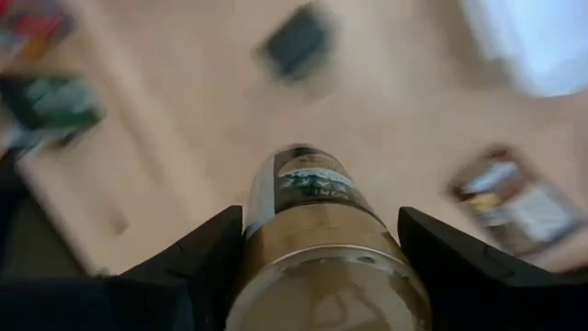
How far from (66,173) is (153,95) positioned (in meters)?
0.170

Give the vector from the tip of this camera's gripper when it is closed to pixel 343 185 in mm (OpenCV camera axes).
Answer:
(6, -12, 0)

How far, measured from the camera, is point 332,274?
7.2 centimetres

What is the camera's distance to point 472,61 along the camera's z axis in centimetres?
28.6

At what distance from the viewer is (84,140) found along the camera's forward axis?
14.60 inches

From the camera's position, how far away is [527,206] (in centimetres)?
29.8

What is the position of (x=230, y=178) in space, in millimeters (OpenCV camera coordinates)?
(-79, 14, 354)

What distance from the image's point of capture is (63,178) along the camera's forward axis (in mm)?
389

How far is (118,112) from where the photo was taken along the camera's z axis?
1.164 ft

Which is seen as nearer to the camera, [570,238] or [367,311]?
[367,311]

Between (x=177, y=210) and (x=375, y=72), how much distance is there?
0.284 m

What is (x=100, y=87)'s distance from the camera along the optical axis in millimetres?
350

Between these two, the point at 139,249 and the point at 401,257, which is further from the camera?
the point at 139,249

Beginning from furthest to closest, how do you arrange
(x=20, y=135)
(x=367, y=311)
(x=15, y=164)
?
(x=15, y=164)
(x=20, y=135)
(x=367, y=311)

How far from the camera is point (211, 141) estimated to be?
1.135 ft

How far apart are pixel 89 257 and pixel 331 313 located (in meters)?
0.462

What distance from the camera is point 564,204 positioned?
299 mm

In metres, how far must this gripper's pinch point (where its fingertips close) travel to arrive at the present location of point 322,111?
0.225

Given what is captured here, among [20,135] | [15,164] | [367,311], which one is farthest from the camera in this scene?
[15,164]

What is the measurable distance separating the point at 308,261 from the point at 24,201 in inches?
20.01

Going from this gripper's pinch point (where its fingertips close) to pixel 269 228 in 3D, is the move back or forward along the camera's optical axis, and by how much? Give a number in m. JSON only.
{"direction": "back", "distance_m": 0.023}

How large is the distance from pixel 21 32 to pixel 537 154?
1.794 ft

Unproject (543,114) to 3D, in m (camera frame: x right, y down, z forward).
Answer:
(0.241, -0.051, 0.287)

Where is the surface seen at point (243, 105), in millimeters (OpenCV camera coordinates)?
(-60, -69, 330)

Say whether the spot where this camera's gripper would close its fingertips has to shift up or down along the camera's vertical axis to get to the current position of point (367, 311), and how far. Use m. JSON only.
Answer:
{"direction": "down", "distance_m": 0.018}

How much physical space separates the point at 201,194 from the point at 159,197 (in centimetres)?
5.8

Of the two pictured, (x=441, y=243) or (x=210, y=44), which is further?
(x=210, y=44)
